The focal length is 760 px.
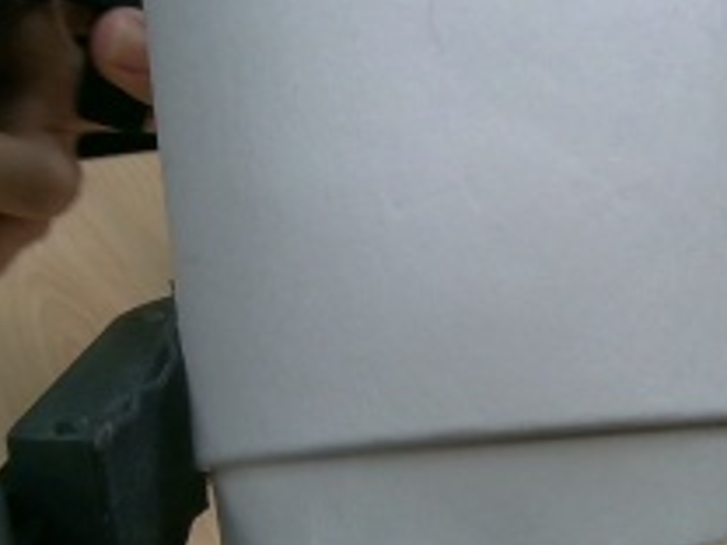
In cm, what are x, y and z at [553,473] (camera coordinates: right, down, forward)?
(1.7, 1.8, 6.5)

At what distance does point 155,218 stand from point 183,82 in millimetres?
422

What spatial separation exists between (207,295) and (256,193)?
0.038 ft

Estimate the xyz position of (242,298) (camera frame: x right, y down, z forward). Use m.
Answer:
(-0.011, 0.002, 0.072)

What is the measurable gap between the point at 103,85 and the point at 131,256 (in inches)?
9.71

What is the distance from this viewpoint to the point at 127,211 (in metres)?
0.488

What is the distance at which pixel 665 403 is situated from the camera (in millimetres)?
66

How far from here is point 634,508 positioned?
0.066 meters

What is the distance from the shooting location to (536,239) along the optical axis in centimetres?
6.6

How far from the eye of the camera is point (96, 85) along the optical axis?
202 mm

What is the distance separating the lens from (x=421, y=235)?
0.218 ft

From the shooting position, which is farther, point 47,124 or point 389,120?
point 47,124

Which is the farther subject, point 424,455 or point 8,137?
point 8,137

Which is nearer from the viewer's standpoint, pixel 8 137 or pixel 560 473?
pixel 560 473

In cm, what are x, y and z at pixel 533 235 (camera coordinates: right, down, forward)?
(1.5, -0.3, 6.6)

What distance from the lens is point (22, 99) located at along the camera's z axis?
19.3 centimetres

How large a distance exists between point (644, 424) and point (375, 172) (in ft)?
0.107

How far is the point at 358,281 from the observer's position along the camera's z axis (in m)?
0.067

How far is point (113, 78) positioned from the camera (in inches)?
7.25

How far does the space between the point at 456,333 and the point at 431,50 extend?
0.025 metres
